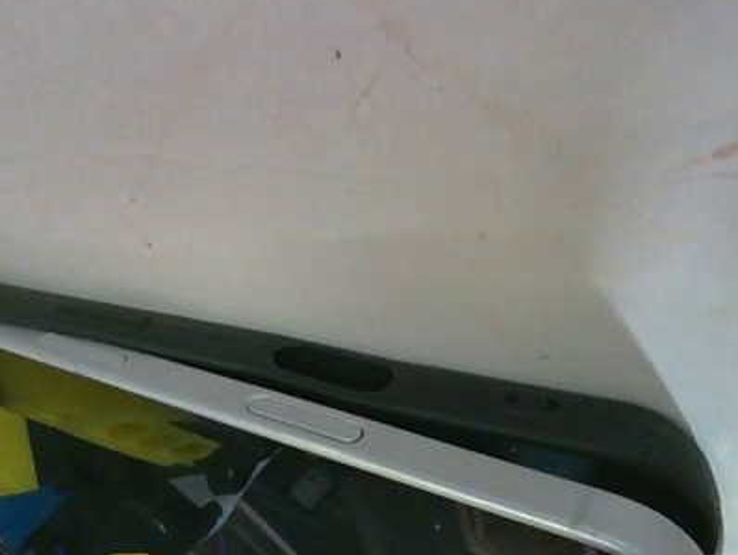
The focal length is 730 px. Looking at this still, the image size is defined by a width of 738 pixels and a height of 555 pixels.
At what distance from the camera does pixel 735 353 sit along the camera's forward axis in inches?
3.26

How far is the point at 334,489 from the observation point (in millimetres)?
96

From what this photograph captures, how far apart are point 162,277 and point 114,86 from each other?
0.097 ft

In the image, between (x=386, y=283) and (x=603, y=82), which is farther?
(x=386, y=283)

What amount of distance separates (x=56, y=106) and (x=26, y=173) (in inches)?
0.60

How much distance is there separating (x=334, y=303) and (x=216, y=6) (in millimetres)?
42

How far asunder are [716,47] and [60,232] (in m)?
0.10

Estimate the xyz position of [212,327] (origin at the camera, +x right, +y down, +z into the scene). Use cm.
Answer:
(-2.5, 0.8, 11.7)

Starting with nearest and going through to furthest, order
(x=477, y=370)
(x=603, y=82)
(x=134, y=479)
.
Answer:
(x=603, y=82), (x=477, y=370), (x=134, y=479)

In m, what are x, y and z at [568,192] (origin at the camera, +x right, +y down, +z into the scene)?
(0.023, -0.010, 0.084)

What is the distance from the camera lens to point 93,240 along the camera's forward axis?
0.12 m

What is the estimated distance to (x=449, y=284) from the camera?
0.316 ft

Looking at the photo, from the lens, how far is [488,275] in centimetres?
9.3

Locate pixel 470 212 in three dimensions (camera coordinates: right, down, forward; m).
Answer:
(0.013, -0.008, 0.090)

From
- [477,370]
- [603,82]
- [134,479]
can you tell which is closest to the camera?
[603,82]

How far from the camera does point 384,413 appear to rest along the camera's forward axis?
0.09m

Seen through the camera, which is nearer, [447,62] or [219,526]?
[447,62]

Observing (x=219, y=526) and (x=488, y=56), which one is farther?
(x=219, y=526)

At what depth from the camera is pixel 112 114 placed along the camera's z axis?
0.358 ft

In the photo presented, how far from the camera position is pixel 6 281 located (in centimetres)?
13.7

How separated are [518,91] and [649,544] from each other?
0.168ft

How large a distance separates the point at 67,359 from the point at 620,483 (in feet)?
0.27

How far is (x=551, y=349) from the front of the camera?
94 millimetres
